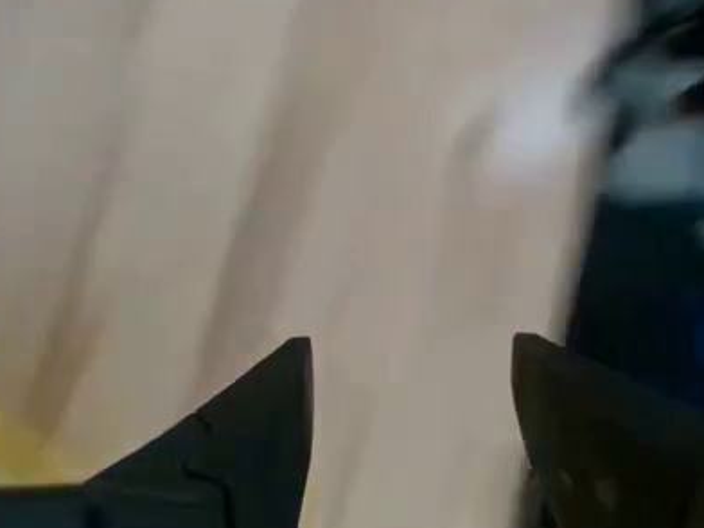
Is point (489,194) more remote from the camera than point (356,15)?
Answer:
Yes
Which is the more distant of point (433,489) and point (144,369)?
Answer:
Point (433,489)
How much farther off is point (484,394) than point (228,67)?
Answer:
7.8 centimetres
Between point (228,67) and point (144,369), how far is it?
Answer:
11.2 centimetres
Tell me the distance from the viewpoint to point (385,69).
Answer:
25.4 centimetres
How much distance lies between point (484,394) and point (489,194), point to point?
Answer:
10.0 centimetres
